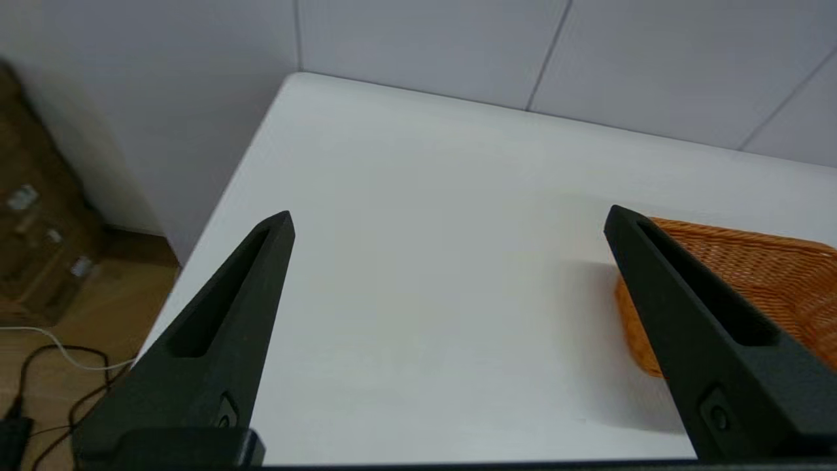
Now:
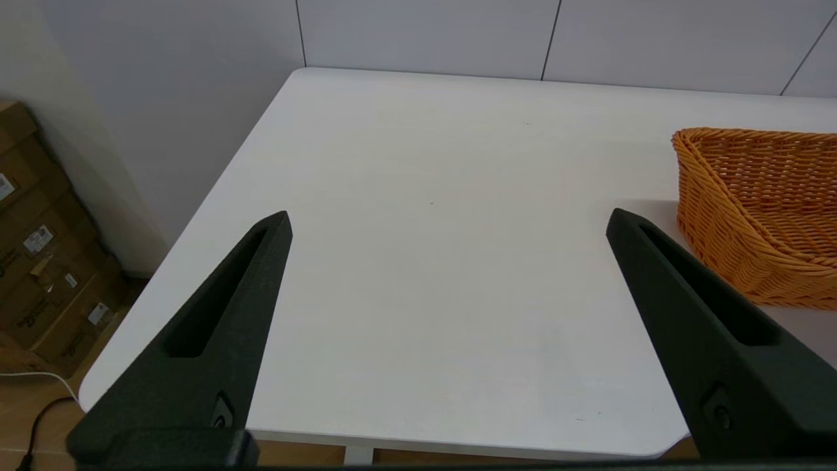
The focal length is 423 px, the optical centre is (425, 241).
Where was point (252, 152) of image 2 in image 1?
[247, 179]
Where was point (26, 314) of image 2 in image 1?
[12, 270]
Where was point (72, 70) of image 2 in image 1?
[58, 39]
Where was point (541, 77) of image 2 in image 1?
[527, 107]
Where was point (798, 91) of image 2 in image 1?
[760, 147]
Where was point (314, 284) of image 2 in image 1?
[299, 331]
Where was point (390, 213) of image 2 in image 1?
[370, 260]
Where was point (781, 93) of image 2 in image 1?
[741, 147]
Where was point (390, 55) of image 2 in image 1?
[385, 70]
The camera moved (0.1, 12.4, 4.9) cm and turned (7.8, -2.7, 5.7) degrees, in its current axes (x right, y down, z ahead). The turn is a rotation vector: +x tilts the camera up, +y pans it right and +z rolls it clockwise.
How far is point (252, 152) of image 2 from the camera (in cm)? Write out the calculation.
In image 1: (247, 179)
Lens distortion: small
Without the rotation = (247, 179) rotated by (-7.8, 2.7, -5.7) degrees = (269, 254)
Shift in y = 254 - 152 = 102 px
Pixels from centre = 254 - 241 = 13 px
Depth = (focal length * move down - pixels from centre * move ahead) / shift = (423 * 12.4 - 13 * 4.9) / 102 = (5245.2 - 63.7) / 102 = 5181.5 / 102 = 50.8 cm
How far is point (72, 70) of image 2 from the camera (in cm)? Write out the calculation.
In image 1: (58, 39)
Lens distortion: small
Without the rotation = (58, 39) rotated by (-7.8, 2.7, -5.7) degrees = (93, 144)
Shift in y = 144 - 70 = 74 px
Pixels from centre = 144 - 241 = -97 px
Depth = (focal length * move down - pixels from centre * move ahead) / shift = (423 * 12.4 - (-97) * 4.9) / 74 = (5245.2 - (-475.3)) / 74 = 5720.5 / 74 = 77.3 cm
